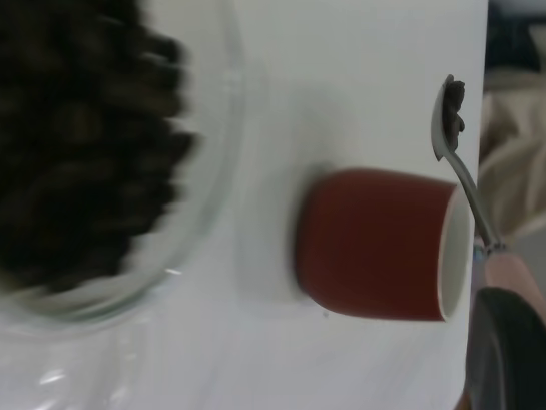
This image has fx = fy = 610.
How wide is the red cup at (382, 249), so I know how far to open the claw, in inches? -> ~4.4 in
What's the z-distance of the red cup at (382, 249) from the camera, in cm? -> ~33.0 cm
